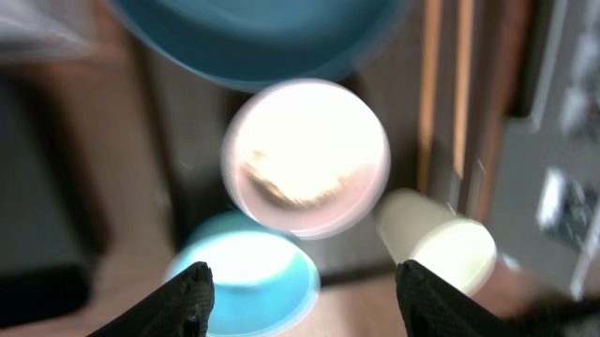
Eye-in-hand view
Vertical direction of the dark blue bowl seen at <253, 43> from the light blue bowl seen at <261, 305> in the frame: up
The sideways direction that takes the gripper away from the dark blue bowl seen at <253, 43> is right.
The gripper lines up with the light blue bowl seen at <261, 305> by moving to the left.
